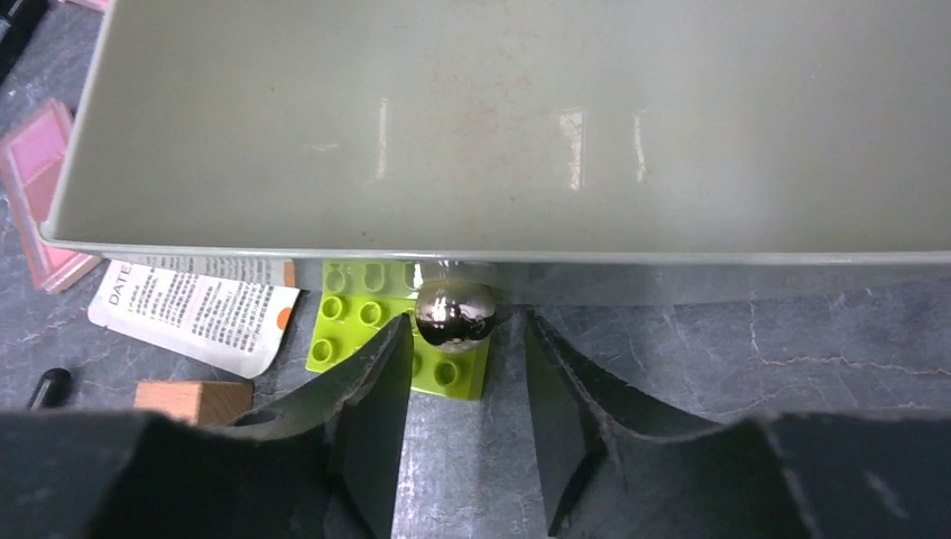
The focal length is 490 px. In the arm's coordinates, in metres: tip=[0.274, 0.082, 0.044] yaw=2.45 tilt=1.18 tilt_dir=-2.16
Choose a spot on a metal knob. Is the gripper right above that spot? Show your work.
Metal knob: pixel (454, 312)
Going straight down, the gripper lands at: (468, 325)
Error right in the image ≈ 0.001 m
Error up in the image ≈ 0.001 m
Image right, in the arm's axes = (cos(yaw), sin(yaw)) = (cos(2.45), sin(2.45)) = (-0.770, 0.638)
Image up, in the arm's axes = (-sin(yaw), cos(yaw)) = (-0.638, -0.770)
Move = error right · image right + error up · image up = 0.001 · (-0.770, 0.638) + 0.001 · (-0.638, -0.770) = (-0.001, 0.000) m
Goal = tip + move = (0.274, 0.082) + (-0.001, 0.000) = (0.273, 0.082) m
Distance to move = √((-0.001)² + 0.000²) = 0.001 m
Lined up (within 0.02 m)? 0.001 < 0.02, so yes
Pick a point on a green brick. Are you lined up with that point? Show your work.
Green brick: pixel (347, 327)
Going straight down, the gripper lands at: (468, 325)
Error right in the image ≈ -0.050 m
Error up in the image ≈ 0.004 m
Image right, in the arm's axes = (cos(yaw), sin(yaw)) = (cos(2.45), sin(2.45)) = (-0.770, 0.638)
Image up, in the arm's axes = (-sin(yaw), cos(yaw)) = (-0.638, -0.770)
Move = error right · image right + error up · image up = -0.050 · (-0.770, 0.638) + 0.004 · (-0.638, -0.770) = (0.036, -0.035) m
Goal = tip + move = (0.274, 0.082) + (0.036, -0.035) = (0.310, 0.047) m
Distance to move = √(0.036² + (-0.035)²) = 0.050 m
Lined up (within 0.02 m)? 0.050 ≥ 0.02, so no
